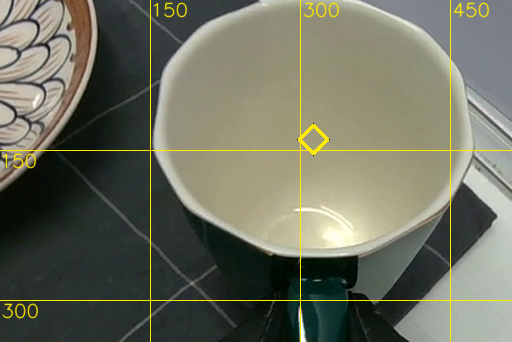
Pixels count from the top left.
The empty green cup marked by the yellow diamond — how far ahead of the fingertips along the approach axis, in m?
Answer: 0.057m.
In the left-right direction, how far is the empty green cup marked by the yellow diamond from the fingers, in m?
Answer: 0.001m to the left.
